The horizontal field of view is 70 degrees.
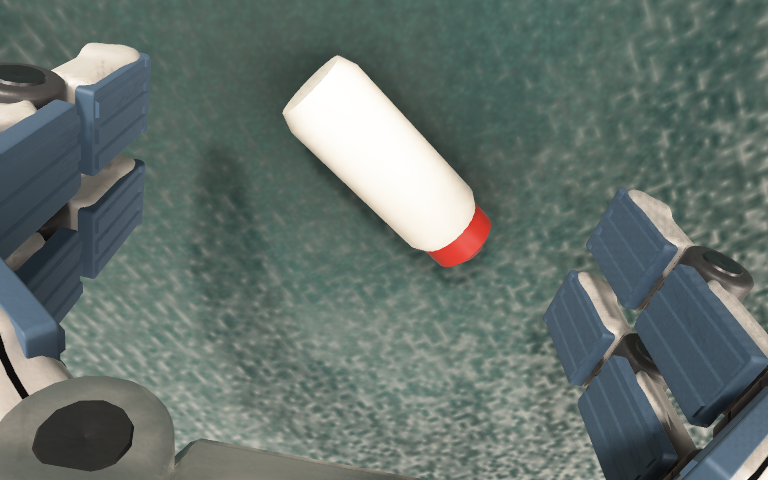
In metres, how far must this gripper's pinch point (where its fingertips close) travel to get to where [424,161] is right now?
0.019

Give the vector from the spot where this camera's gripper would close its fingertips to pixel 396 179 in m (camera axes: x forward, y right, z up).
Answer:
(0.003, 0.006, 0.007)

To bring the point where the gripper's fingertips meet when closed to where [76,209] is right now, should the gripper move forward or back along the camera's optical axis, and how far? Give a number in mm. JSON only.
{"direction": "back", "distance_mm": 30}

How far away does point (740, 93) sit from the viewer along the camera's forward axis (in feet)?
0.532

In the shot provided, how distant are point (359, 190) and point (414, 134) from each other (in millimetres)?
22

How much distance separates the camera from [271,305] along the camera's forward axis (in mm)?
208

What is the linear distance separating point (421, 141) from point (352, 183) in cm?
2.3

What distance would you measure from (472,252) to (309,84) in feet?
0.225

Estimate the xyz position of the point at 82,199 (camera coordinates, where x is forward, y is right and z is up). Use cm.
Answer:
(12.0, -6.6, 0.9)

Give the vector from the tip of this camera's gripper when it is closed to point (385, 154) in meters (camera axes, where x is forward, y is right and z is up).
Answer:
(0.000, 0.003, 0.013)

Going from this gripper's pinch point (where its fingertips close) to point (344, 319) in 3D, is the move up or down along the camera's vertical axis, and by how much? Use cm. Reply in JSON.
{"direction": "down", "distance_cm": 4.0}

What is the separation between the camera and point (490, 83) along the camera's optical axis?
0.161 m

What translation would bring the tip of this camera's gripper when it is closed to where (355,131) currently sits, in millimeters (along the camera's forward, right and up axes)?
(-4, -5, 19)

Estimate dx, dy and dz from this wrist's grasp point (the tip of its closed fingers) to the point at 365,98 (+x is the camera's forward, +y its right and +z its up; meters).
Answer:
(-0.004, -0.002, 0.027)

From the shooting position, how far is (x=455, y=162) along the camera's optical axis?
6.90 inches

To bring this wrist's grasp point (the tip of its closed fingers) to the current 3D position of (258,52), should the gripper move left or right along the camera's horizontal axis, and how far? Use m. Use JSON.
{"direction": "left", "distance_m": 0.034}

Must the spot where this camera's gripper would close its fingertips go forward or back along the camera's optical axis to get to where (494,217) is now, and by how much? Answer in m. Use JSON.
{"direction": "forward", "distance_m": 0.038}

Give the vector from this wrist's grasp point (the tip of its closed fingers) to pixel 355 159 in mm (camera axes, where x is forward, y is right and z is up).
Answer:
(0, -5, 12)

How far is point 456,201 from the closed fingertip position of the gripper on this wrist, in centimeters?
2.6

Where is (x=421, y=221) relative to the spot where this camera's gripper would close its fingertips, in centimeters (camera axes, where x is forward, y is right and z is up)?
(1.0, 1.3, -0.4)
